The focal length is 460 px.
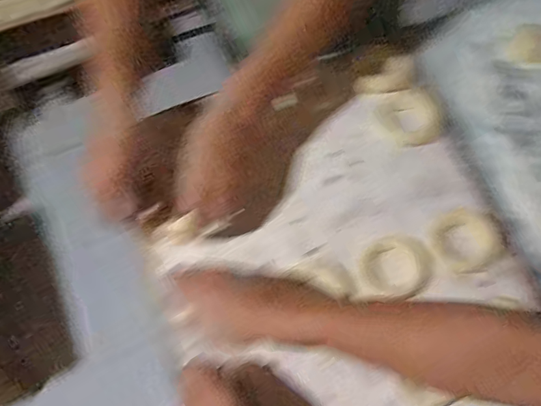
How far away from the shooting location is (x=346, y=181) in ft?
1.923

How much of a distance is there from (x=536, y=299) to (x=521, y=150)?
20.5cm

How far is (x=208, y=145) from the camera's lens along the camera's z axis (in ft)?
1.895

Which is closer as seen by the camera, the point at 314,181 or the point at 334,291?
the point at 334,291

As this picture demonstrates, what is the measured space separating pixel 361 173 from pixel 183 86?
33.4cm

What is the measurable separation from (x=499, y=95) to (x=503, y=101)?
0.036ft

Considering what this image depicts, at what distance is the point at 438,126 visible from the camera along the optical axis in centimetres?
58.6

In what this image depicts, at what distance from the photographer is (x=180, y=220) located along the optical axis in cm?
57.9

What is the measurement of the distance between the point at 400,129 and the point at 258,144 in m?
0.181

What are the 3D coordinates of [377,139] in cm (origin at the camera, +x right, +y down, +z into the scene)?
(13.8, -8.2, 58.6)

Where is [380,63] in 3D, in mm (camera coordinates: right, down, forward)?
(151, -190, 629)

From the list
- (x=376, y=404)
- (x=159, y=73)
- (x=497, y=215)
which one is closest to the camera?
(x=376, y=404)

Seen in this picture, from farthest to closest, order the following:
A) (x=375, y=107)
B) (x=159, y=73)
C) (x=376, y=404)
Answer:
(x=159, y=73), (x=375, y=107), (x=376, y=404)

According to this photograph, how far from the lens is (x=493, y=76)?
60.7 centimetres

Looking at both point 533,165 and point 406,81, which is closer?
point 533,165

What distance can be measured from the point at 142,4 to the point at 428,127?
0.430 meters

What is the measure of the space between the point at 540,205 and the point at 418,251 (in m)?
0.173

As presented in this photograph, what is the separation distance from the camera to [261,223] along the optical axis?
592 mm

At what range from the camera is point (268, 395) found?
0.493 meters

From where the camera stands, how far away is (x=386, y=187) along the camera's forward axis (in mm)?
571

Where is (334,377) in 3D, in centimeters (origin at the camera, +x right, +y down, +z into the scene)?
(7.2, 19.4, 49.6)

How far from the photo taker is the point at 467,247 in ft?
1.702

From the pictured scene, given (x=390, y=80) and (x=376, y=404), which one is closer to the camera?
(x=376, y=404)
